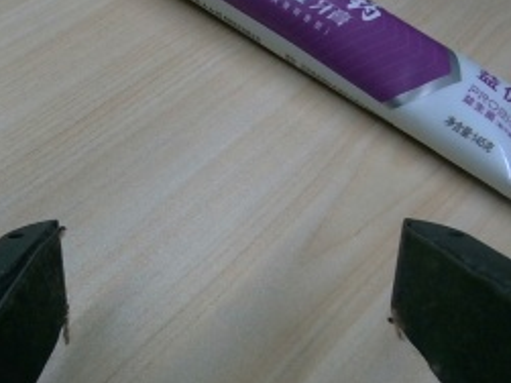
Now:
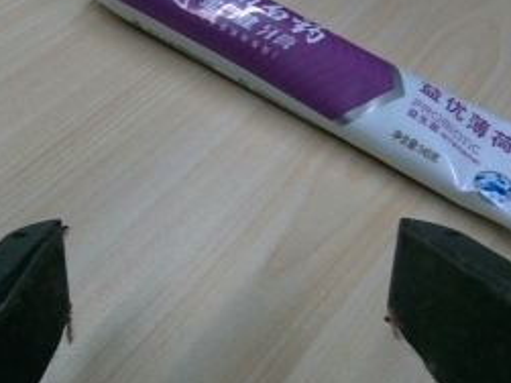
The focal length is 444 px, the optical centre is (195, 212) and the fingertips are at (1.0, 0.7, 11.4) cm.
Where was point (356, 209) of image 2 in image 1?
[401, 195]
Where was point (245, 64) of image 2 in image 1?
[294, 39]
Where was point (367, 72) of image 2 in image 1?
[423, 54]
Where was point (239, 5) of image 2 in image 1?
out of view
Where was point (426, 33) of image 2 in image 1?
[482, 20]
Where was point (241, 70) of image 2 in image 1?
[290, 45]
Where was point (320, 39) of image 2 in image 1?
[376, 17]
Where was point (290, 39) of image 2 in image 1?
[344, 15]
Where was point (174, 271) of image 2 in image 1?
[208, 248]
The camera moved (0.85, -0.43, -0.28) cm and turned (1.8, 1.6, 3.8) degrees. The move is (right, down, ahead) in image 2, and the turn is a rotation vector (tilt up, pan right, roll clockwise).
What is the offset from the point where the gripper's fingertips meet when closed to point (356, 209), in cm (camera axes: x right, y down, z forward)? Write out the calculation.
In image 1: (401, 195)
Lens distortion: small
Without the rotation = (401, 195) rotated by (-1.8, -1.6, -3.8) degrees = (385, 196)
Disparity in x = 385 - 356 = 29 px
Pixels from centre = 385 - 195 = 190 px
Depth = (focal length · move right - pixels from centre · move ahead) / disparity = (444 · 0.85 - 190 · (-0.28)) / 29 = (377.4 - (-53.2)) / 29 = 430.6 / 29 = 14.8 cm
Right of the camera = (x - centre x) · depth / focal length = (356 - 195) · 14.8 / 444 = 5.4 cm
Down from the camera = (y - centre y) · depth / focal length = (209 - 212) · 14.8 / 444 = -0.1 cm
From the fingertips = (right, down, depth) - fingertips = (5.4, -0.1, 14.8) - (1.0, 0.7, 11.4) = (4.4, -0.8, 3.4) cm
Between the fingers? no
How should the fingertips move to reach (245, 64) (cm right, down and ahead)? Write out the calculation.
In image 1: (294, 39)
Lens distortion: small
Without the rotation = (294, 39) rotated by (-1.8, -1.6, -3.8) degrees = (269, 50)
Disparity in x = 269 - 245 = 24 px
Pixels from centre = 269 - 195 = 74 px
Depth = (focal length · move right - pixels from centre · move ahead) / disparity = (444 · 0.85 - 74 · (-0.28)) / 24 = (377.4 - (-20.72)) / 24 = 398.12 / 24 = 16.6 cm
Right of the camera = (x - centre x) · depth / focal length = (245 - 195) · 16.6 / 444 = 1.9 cm
Down from the camera = (y - centre y) · depth / focal length = (64 - 212) · 16.6 / 444 = -5.5 cm
From the fingertips = (right, down, depth) - fingertips = (1.9, -5.5, 16.6) - (1.0, 0.7, 11.4) = (0.9, -6.2, 5.2) cm
Between the fingers? no
